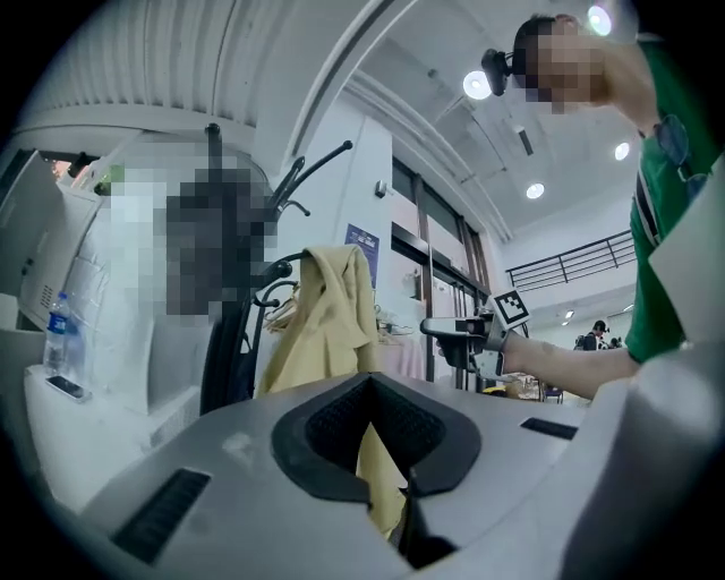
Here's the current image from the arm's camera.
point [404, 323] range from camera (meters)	1.1
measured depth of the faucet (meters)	not in frame
